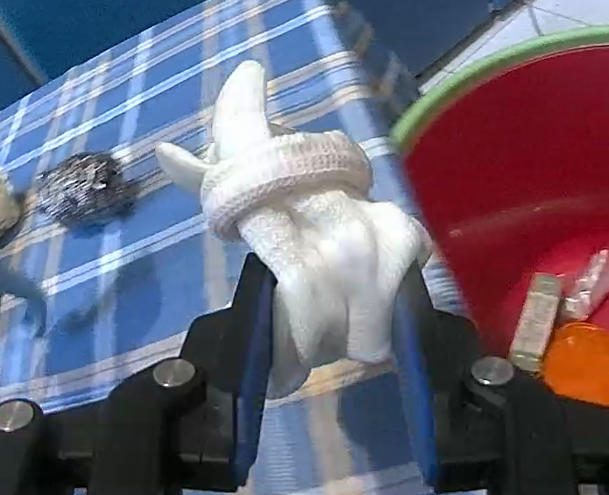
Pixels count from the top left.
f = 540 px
Prompt: What distance separates pixel (230, 434) from the camera?
Response: 0.076 meters

Prompt: Is pixel (148, 14) or pixel (552, 326) the nearer one?
Response: pixel (552, 326)

Prompt: Say the depth of pixel (323, 127).
Response: 0.283 meters

Prompt: What's the depth to pixel (598, 79)?
Response: 0.296 meters

Prompt: Is pixel (24, 361) in front of pixel (102, 423), as seen from the camera?
Response: no

Prompt: need distance pixel (323, 127) to pixel (230, 434)
Response: 0.227 meters

Prompt: need distance pixel (598, 79) to pixel (24, 361)
Response: 0.385 meters

